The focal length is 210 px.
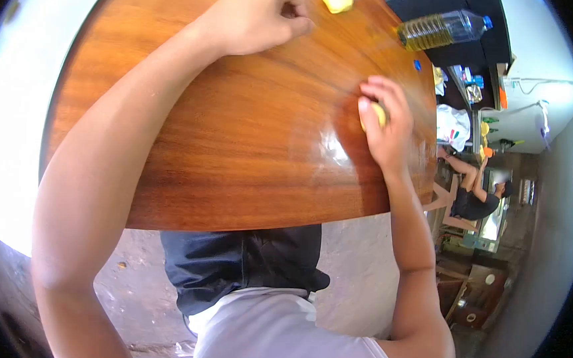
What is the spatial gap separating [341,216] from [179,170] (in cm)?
21.9

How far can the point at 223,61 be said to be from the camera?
17.1cm

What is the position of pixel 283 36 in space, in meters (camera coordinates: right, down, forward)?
(-0.002, -0.121, 0.145)

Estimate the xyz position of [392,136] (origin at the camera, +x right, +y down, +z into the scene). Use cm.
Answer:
(14.7, -5.7, 25.2)

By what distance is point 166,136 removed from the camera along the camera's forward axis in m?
0.155

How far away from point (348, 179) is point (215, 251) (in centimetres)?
27.3

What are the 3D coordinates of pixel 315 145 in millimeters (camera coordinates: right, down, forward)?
(36, -40, 245)

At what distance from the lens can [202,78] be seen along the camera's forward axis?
0.535ft

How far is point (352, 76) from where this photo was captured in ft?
0.873

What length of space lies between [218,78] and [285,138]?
0.315 ft

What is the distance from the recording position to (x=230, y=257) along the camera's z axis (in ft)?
1.197

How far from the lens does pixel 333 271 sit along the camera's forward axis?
1369 millimetres

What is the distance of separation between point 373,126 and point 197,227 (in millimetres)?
244

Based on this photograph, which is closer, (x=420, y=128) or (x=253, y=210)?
(x=253, y=210)

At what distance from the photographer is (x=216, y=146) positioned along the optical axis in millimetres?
181

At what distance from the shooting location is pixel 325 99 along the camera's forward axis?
0.801ft

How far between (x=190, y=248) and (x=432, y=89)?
0.744 m

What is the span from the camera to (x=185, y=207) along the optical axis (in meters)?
0.171

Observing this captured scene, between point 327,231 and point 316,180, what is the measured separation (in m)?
1.089
